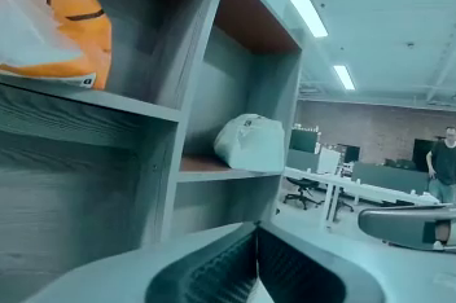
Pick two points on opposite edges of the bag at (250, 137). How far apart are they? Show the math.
Real size: about 9.1 cm
Opposite edges: (247, 169), (253, 114)
Size in the image = sqrt((253 - 247)^2 + (169 - 114)^2) = 55 px
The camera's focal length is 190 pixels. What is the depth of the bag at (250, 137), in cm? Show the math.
Distance = focal length * real size / size in the image = 190 * 9.1 / 55 = 31.4 cm
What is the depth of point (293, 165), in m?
2.515
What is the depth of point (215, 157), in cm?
38.7
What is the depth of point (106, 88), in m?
0.237
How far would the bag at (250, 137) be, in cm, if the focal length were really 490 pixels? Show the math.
Distance = focal length * real size / size in the image = 490 * 9.1 / 55 = 81.1 cm
